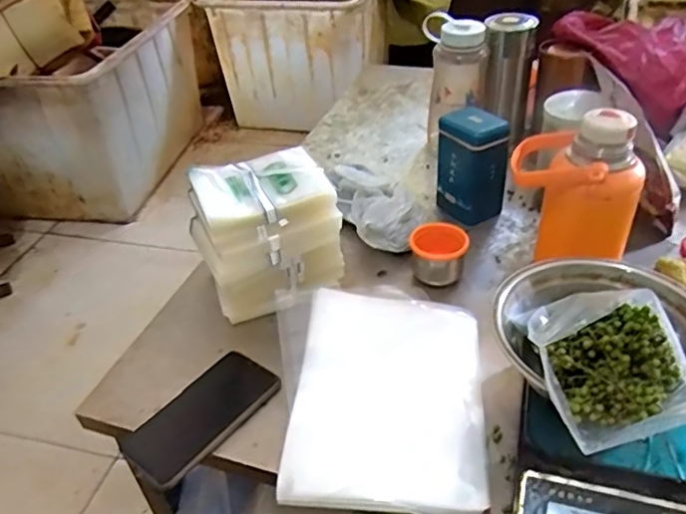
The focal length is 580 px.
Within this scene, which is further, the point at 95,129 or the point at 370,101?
the point at 95,129

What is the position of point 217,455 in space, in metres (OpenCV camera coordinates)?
(-0.119, 0.188, 0.553)

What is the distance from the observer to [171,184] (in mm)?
1782

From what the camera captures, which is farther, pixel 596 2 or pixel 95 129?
pixel 596 2

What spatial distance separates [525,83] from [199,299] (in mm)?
649

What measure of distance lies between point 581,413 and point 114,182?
1436 millimetres

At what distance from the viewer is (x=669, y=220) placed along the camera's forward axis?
784 mm

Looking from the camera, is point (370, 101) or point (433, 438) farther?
point (370, 101)

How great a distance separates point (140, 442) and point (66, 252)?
3.723 feet

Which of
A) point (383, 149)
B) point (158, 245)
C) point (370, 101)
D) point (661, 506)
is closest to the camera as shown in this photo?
point (661, 506)

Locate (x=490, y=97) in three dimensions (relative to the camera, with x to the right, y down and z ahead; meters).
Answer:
(0.248, -0.270, 0.983)

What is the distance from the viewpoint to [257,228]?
2.044ft

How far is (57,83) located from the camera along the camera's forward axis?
1367 mm

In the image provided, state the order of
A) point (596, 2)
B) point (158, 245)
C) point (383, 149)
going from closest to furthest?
point (383, 149)
point (158, 245)
point (596, 2)

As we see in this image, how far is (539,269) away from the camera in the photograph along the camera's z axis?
0.584 metres

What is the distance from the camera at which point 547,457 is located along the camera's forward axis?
0.482 metres

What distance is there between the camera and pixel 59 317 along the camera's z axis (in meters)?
1.323

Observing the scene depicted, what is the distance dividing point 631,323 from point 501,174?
42.1 cm

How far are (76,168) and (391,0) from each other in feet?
4.120

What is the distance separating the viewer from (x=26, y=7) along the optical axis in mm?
1386

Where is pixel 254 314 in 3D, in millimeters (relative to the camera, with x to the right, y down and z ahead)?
(-105, 68, 694)

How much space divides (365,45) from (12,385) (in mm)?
1450

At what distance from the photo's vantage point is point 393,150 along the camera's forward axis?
3.344 ft
